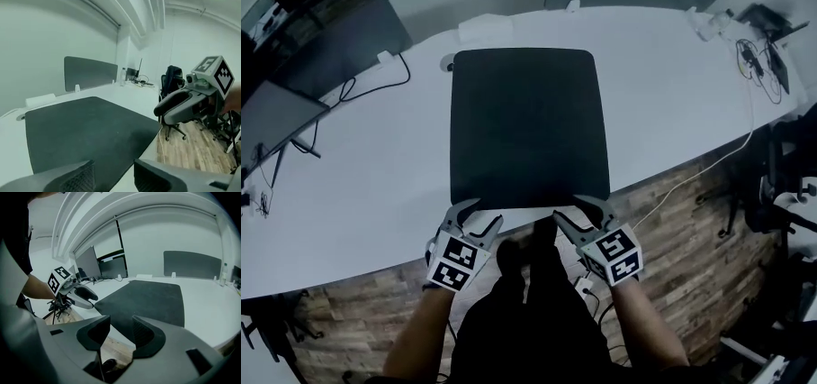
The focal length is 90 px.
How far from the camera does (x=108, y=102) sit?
50.2 cm

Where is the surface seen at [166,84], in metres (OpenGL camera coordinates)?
(0.919, 0.259, -1.761)

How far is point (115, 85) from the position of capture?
1.093 m

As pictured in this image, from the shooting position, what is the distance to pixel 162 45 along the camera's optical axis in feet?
7.338

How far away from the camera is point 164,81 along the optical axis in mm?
1851

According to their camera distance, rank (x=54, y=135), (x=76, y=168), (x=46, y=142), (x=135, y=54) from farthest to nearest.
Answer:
(x=135, y=54) > (x=54, y=135) > (x=46, y=142) > (x=76, y=168)

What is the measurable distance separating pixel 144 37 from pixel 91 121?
278.6cm

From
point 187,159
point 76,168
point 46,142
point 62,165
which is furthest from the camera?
point 187,159

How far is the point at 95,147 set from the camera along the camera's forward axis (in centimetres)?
18.3

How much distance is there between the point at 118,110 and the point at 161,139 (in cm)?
130.2

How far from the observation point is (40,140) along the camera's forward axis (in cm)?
16.6

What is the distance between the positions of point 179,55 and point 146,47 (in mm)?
871

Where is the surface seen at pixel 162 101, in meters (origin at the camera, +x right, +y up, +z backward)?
(0.114, -0.012, -0.235)

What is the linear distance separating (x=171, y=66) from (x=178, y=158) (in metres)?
1.604

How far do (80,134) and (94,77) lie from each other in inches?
26.73

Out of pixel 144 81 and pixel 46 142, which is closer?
pixel 46 142

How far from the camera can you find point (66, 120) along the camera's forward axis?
272mm

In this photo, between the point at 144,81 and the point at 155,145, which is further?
the point at 144,81

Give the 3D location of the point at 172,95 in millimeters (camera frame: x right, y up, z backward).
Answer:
(139, 7, -229)

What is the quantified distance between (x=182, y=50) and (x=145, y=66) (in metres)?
1.059

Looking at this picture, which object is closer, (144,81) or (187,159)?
(187,159)

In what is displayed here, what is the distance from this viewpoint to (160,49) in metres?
2.280

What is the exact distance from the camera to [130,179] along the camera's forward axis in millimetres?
116
